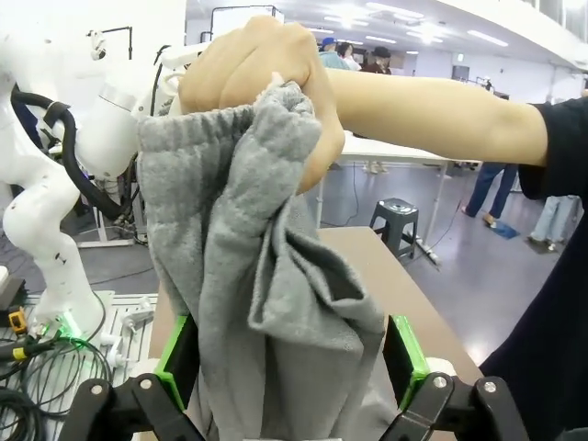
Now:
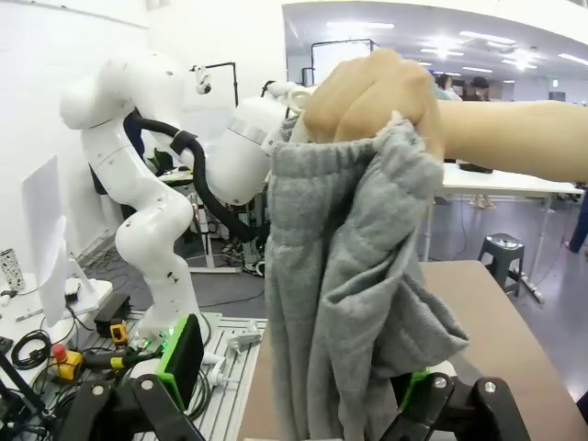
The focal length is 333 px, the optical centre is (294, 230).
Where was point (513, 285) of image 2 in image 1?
[407, 248]
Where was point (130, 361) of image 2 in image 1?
[32, 350]
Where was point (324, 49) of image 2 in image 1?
[225, 13]
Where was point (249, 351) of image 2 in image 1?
[144, 328]
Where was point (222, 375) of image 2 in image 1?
[121, 355]
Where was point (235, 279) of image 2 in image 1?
[129, 252]
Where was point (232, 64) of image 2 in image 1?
[129, 29]
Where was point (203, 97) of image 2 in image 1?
[97, 63]
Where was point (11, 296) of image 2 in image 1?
out of view
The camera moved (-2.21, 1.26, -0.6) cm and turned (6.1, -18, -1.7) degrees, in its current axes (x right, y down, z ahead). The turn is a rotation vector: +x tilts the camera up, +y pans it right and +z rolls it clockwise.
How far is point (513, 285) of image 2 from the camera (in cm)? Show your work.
In image 1: (407, 248)
Lens distortion: too large to triangulate
Depth by eye ≈ 202.2 cm
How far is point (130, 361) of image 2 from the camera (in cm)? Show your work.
In image 1: (32, 350)
Lens distortion: too large to triangulate
Depth by eye ≈ 67.9 cm
